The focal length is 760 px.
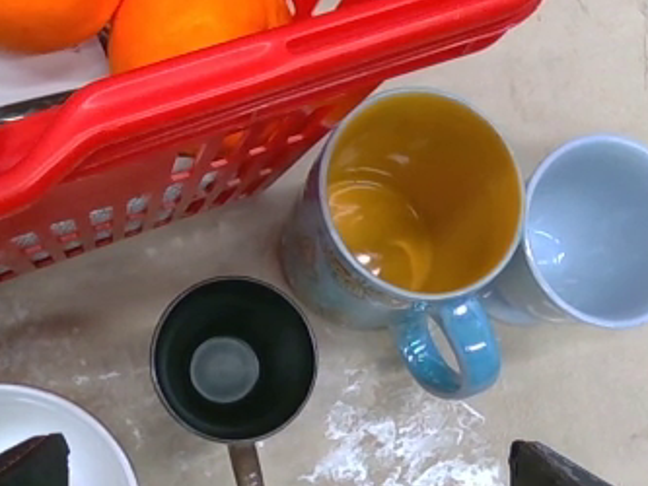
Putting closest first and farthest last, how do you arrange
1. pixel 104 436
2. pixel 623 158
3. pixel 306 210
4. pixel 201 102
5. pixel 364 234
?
pixel 201 102, pixel 104 436, pixel 306 210, pixel 623 158, pixel 364 234

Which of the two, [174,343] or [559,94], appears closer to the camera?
[174,343]

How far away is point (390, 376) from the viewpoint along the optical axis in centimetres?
39.8

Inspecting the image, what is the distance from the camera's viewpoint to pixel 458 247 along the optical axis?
363mm

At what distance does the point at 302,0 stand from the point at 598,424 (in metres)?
0.277

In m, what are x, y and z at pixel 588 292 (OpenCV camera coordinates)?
(0.130, 0.025, 0.370)

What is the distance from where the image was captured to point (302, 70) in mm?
163

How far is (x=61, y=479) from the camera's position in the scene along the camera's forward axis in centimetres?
14.0

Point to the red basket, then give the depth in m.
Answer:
(180, 90), 0.155 m

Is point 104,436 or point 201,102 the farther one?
point 104,436

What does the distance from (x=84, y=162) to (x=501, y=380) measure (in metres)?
0.304

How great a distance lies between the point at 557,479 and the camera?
11.5cm

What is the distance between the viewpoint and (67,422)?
0.300 meters

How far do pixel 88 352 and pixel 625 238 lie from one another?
10.55 inches

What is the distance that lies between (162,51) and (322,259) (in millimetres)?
102

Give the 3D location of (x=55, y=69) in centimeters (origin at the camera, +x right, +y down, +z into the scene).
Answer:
(-10.5, -6.7, 30.5)

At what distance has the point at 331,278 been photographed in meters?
0.325

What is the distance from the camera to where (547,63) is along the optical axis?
1.491 feet
